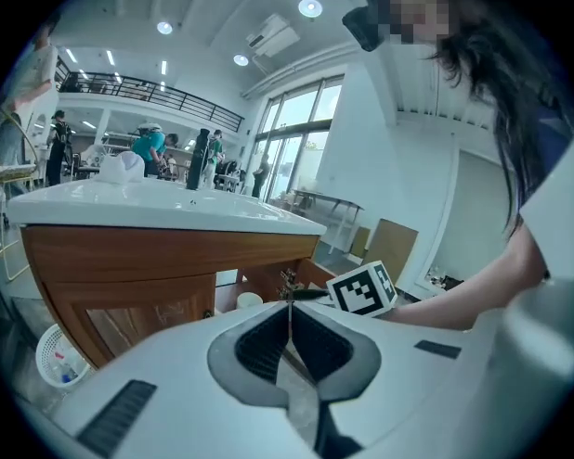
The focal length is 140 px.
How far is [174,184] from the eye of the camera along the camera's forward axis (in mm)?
384

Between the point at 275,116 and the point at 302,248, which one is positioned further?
the point at 275,116

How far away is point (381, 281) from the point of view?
0.15 m

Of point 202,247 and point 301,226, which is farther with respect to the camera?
point 301,226

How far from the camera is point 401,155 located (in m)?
1.72

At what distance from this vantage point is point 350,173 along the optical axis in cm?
232.7

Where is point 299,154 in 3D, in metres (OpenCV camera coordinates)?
(0.326, -1.977, 3.429)

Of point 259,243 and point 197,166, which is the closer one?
point 259,243

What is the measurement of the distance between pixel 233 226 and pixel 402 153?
272.6 cm

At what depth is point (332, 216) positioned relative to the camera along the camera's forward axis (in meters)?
2.39

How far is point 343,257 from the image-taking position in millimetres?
2044

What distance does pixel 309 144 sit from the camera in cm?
327.2

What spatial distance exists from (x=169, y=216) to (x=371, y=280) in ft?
0.84

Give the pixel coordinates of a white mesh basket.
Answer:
[58,356]

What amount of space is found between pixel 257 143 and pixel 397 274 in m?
5.64

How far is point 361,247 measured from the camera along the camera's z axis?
6.924ft

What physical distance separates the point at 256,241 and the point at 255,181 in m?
3.83

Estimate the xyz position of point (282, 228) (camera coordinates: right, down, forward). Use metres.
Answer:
(-0.008, -0.002, 0.279)
